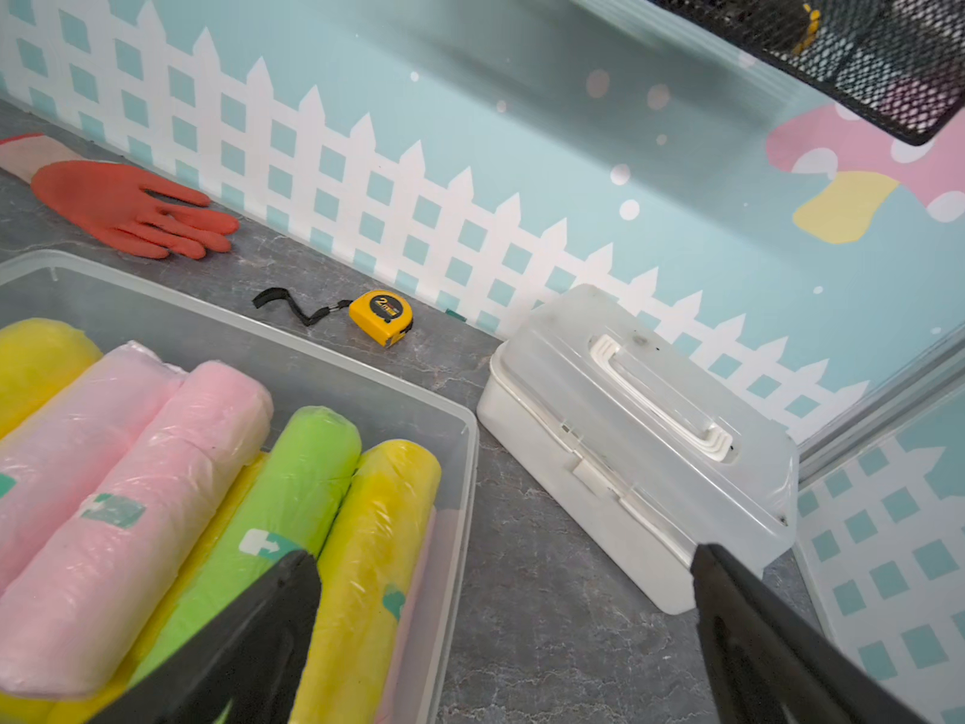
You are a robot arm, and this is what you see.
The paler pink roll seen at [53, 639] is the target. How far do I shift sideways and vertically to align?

left 17.0 centimetres, down 7.2 centimetres

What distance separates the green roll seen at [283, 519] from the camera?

20.0 centimetres

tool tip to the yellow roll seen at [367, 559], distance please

13.6 centimetres

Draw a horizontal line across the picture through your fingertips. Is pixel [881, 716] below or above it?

below

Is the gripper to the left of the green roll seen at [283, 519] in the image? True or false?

false

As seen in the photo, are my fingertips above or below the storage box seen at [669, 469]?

below

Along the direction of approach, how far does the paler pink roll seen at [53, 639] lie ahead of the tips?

2.7 centimetres

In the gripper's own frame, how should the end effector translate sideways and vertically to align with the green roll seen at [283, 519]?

left 10.9 centimetres, down 7.1 centimetres

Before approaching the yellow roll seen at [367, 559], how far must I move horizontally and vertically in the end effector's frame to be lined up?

left 6.9 centimetres, down 9.0 centimetres

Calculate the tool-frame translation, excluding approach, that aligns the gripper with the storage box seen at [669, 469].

right 12.7 centimetres, down 12.7 centimetres

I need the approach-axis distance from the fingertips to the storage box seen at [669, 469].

18.0 centimetres

